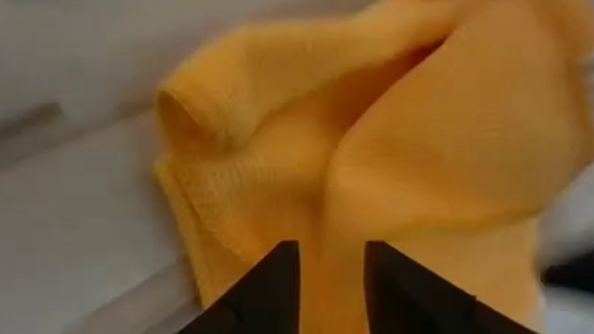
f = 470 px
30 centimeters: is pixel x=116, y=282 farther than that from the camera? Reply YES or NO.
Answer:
NO
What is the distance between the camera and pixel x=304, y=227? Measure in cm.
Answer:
That's 14.7 centimeters.
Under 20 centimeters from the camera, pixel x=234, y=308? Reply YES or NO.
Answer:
YES
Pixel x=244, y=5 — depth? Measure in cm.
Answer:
It's about 13.9 centimeters away.
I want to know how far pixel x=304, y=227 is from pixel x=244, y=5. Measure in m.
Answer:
My estimate is 0.069 meters.
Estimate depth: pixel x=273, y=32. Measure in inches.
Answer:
5.1 inches, roughly.
